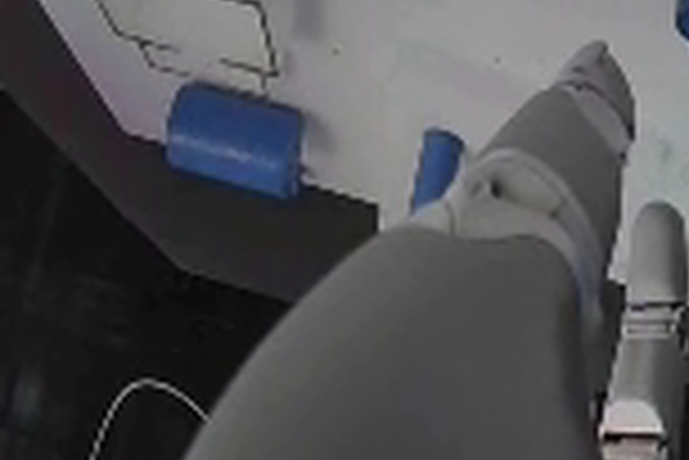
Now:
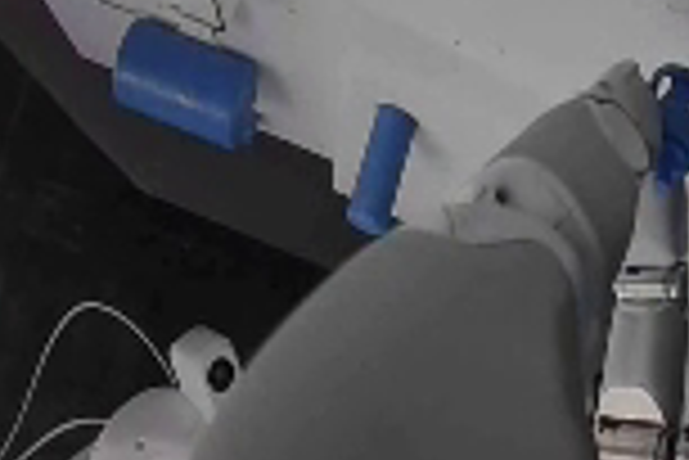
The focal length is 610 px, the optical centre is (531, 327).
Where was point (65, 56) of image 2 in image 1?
[109, 136]
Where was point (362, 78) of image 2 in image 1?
[409, 108]
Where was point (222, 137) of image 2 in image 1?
[275, 187]
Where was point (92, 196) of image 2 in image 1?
[131, 289]
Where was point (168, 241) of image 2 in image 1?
[210, 325]
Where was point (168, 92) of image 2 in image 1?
[221, 149]
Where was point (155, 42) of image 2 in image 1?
[203, 105]
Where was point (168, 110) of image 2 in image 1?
[222, 165]
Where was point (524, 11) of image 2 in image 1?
[563, 15]
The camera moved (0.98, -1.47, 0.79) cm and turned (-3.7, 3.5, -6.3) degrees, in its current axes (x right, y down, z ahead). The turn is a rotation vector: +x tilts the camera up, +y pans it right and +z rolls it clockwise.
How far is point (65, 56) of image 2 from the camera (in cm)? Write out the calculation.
Same point in image 1: (109, 136)
Lens distortion: too large to triangulate
Estimated depth ≈ 30.4 cm
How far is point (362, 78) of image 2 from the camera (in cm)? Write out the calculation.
Same point in image 1: (409, 108)
Lens distortion: too large to triangulate
Estimated depth ≈ 20.2 cm
